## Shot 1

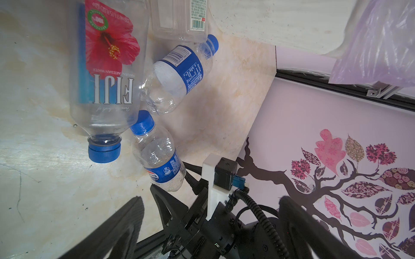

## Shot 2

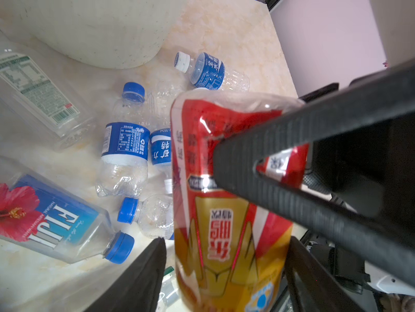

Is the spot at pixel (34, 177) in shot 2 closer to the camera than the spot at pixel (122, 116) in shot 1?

Nope

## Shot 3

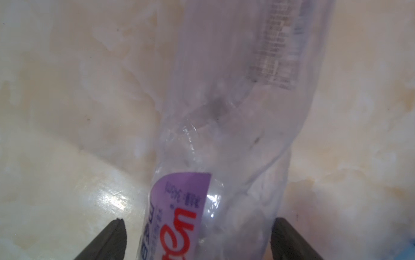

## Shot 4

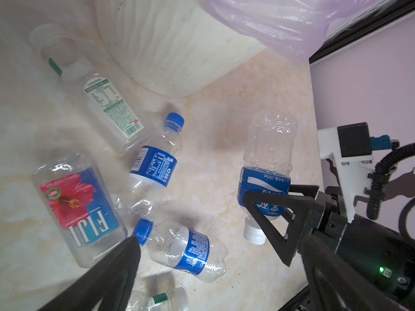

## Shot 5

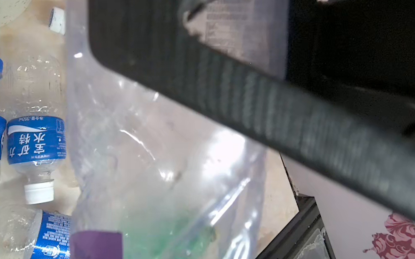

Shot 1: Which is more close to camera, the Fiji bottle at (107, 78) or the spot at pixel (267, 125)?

The Fiji bottle at (107, 78)

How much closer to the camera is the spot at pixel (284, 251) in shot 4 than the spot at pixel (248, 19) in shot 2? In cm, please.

34.2 cm

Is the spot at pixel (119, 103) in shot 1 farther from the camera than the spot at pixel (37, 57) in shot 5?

Nope

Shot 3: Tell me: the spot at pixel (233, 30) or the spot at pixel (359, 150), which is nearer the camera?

The spot at pixel (233, 30)

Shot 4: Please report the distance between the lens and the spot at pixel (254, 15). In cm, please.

12.3 cm

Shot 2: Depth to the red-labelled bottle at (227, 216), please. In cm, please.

6.7 cm

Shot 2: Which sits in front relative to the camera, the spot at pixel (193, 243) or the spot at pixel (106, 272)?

The spot at pixel (193, 243)

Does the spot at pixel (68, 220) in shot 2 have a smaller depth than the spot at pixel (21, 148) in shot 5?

Yep

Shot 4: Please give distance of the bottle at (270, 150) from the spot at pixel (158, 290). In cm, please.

27.4 cm

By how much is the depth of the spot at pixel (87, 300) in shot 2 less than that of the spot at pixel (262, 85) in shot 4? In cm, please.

23.7 cm

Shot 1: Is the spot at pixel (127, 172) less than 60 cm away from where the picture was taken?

Yep

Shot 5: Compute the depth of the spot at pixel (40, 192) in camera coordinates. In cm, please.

28.1 cm

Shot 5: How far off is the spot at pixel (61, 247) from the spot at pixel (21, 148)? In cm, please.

10.7 cm

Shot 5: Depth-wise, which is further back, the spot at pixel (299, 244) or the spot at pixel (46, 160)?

The spot at pixel (299, 244)

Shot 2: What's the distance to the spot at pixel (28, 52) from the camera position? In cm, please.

19.9 cm

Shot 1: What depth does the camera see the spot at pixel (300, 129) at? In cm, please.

71.0 cm

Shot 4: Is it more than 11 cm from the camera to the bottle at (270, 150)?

Yep

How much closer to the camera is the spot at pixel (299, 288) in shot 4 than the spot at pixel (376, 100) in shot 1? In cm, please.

12.7 cm

